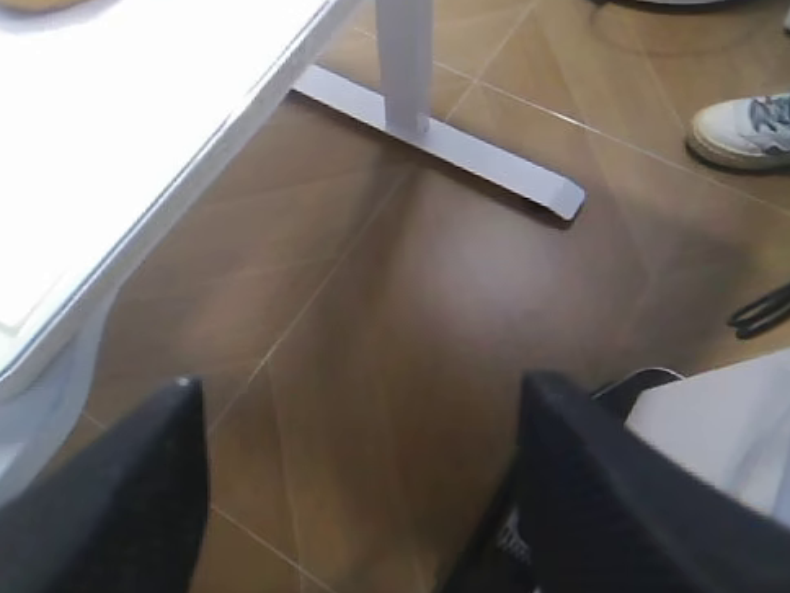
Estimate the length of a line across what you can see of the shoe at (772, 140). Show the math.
Real size ≈ 11.1 cm
Edges: (772, 169), (773, 96)
Size in the image = √((773 − 772)² + (169 − 96)²) = 73 px
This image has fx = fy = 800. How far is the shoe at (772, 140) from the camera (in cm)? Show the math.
Depth = focal length × real size ÷ size in the image = 800 × 11.1 ÷ 73 = 121.6 cm
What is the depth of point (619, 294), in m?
1.206
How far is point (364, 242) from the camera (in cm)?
130.6
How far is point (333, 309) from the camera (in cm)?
125.1
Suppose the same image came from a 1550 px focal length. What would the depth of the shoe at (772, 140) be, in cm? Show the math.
Depth = focal length × real size ÷ size in the image = 1550 × 11.1 ÷ 73 = 235.7 cm
